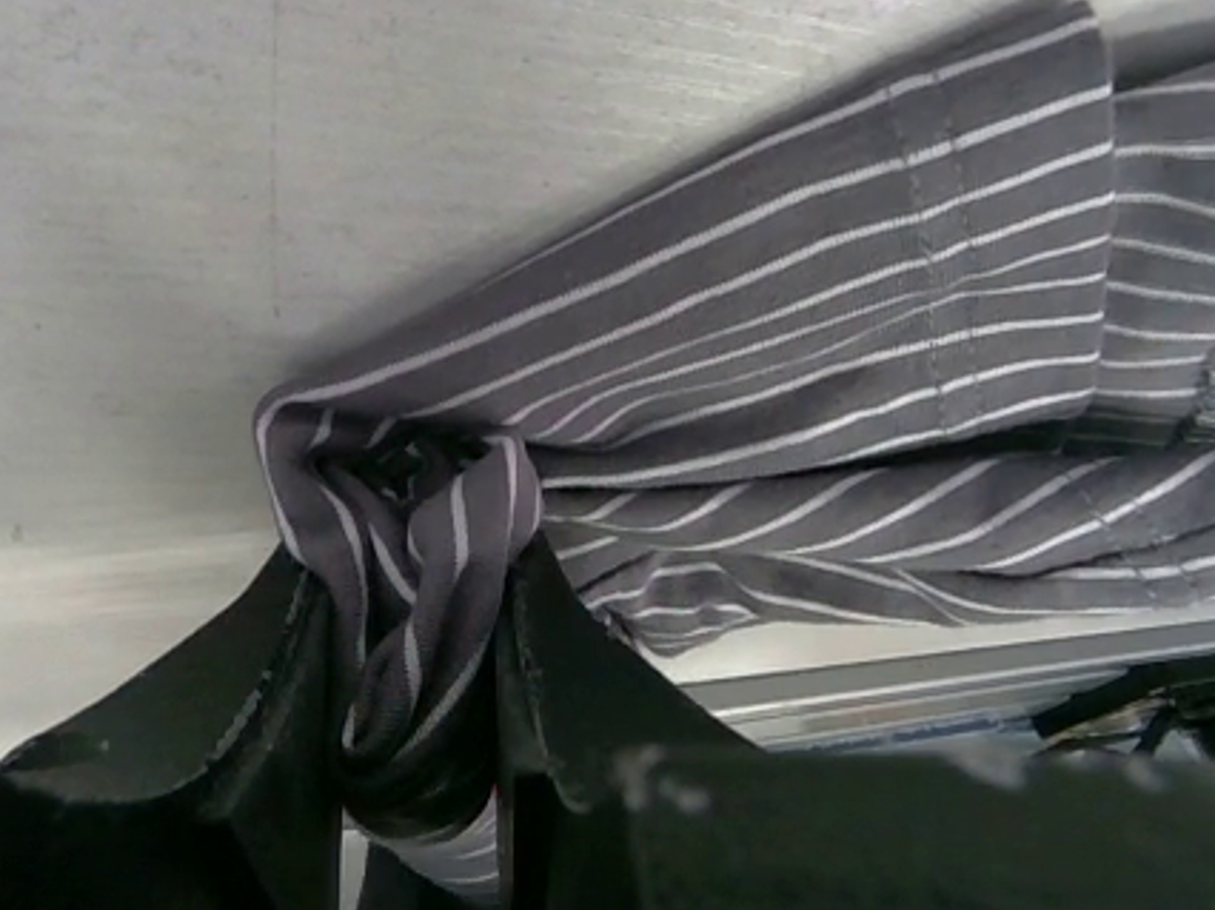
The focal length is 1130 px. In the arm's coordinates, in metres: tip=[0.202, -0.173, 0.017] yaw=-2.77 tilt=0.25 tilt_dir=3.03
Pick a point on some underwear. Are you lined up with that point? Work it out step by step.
Underwear: pixel (851, 355)
Where the gripper would land: (435, 527)
Gap right in the image ≈ 0.046 m
Gap up in the image ≈ 0.033 m
Image right, in the arm's axes = (cos(yaw), sin(yaw)) = (cos(-2.77), sin(-2.77)) = (-0.932, -0.363)
Image up, in the arm's axes = (-sin(yaw), cos(yaw)) = (0.363, -0.932)
Move = gap right × image right + gap up × image up = 0.046 × (-0.932, -0.363) + 0.033 × (0.363, -0.932) = (-0.031, -0.047) m
Target = tip + move = (0.202, -0.173) + (-0.031, -0.047) = (0.171, -0.220) m
Distance to move = √((-0.031)² + (-0.047)²) = 0.056 m
Lined up (within 0.02 m)? 0.056 ≥ 0.02, so no
